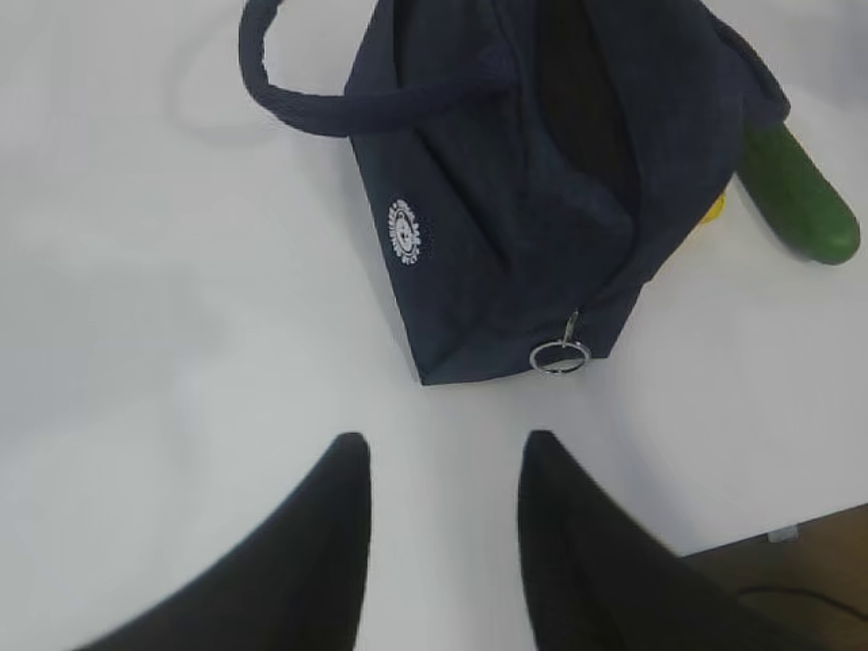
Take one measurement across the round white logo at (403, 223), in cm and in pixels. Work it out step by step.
Physical size ~ 3.2 cm
Edge pixels: (400, 199), (409, 265)
Size in pixels = sqrt((409 - 400)**2 + (265 - 199)**2) = 67 px
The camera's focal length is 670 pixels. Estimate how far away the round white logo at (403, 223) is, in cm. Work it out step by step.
Distance from the camera = focal length * physical size / size in pixels = 670 * 3.2 / 67 = 32.0 cm
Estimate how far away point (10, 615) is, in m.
0.280
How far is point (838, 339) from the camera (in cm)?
45.0
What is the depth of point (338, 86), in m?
0.431
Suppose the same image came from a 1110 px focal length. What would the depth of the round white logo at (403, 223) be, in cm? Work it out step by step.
Distance from the camera = focal length * physical size / size in pixels = 1110 * 3.2 / 67 = 53.0 cm
